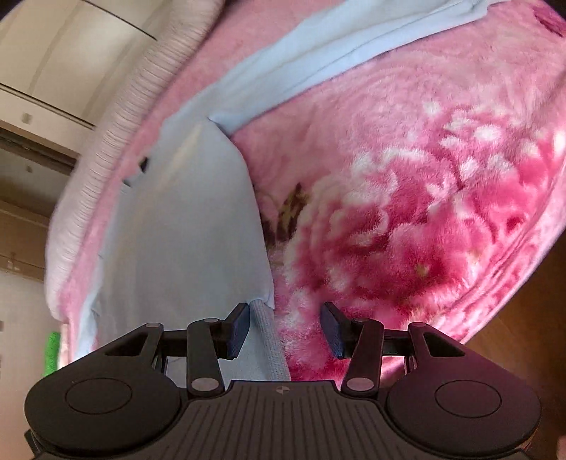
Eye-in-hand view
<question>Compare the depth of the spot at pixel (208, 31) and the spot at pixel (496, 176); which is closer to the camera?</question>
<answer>the spot at pixel (496, 176)</answer>
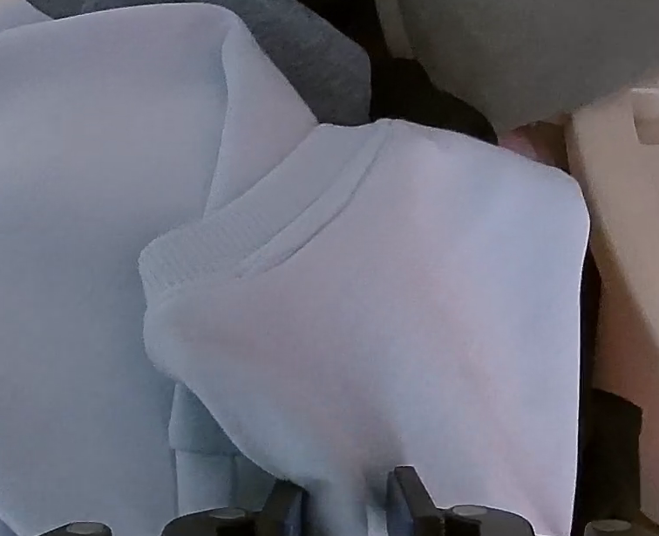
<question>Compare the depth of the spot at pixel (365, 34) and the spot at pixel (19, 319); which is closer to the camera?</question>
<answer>the spot at pixel (19, 319)</answer>
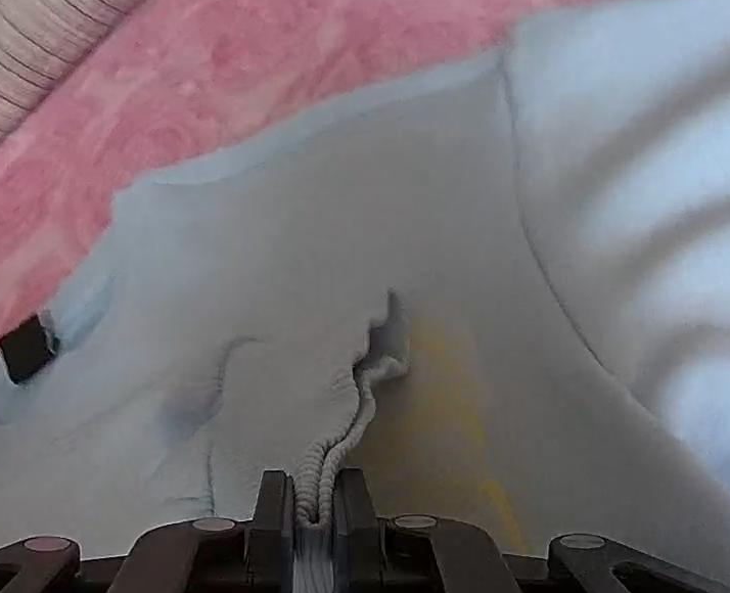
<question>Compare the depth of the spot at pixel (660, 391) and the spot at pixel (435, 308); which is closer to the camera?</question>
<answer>the spot at pixel (660, 391)</answer>
